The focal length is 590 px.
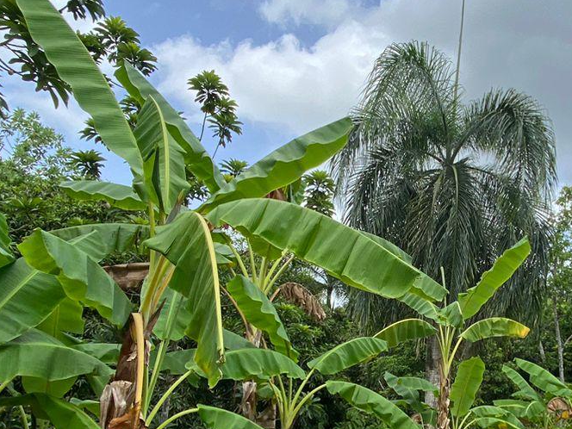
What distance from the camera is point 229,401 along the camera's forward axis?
7.13 m

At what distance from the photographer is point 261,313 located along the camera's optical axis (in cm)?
327

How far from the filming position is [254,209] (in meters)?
2.97

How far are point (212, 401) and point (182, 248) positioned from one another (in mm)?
4879

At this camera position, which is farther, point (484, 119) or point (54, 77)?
point (484, 119)

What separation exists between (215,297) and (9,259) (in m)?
1.05

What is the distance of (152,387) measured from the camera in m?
3.16

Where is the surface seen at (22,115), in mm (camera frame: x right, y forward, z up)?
(-6073, 16600, 2228)

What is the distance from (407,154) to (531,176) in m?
2.53

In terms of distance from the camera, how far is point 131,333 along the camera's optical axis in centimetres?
301

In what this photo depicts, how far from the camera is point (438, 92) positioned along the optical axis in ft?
39.3

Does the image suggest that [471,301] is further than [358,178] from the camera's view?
No

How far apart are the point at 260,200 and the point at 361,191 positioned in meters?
8.99

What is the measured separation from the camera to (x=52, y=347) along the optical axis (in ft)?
9.40

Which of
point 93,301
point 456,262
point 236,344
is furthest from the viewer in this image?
point 456,262

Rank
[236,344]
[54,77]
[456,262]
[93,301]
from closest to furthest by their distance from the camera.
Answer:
[93,301] → [236,344] → [54,77] → [456,262]

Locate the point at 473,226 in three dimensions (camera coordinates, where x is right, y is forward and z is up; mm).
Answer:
(3682, 11023, -231)

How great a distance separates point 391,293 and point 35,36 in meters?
2.30

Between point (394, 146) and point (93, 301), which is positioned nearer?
point (93, 301)

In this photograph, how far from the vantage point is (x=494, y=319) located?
18.4 feet

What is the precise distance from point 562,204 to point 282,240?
42.4ft

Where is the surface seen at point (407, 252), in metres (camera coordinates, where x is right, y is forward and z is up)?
(2.36, 11.04, -0.74)

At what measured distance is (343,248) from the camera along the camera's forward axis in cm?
295
